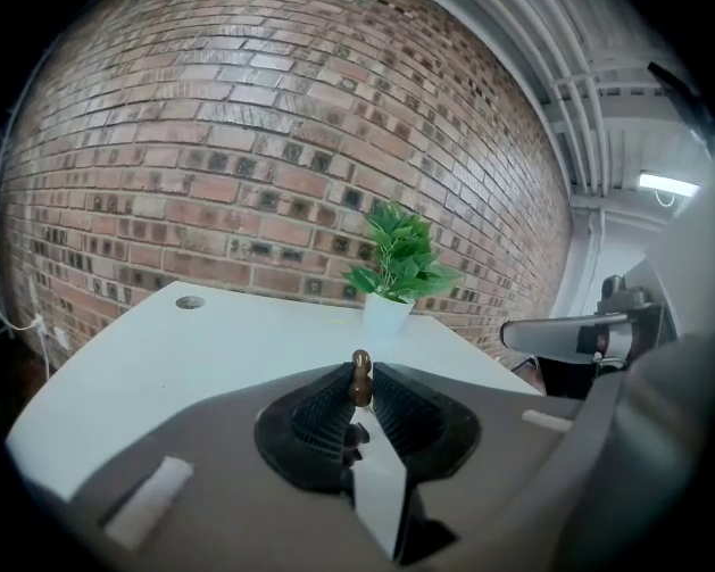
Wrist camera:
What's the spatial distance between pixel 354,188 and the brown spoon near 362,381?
16.4 inches.
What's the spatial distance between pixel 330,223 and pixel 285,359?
12.3 inches.
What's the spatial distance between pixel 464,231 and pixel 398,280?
16.7 inches.
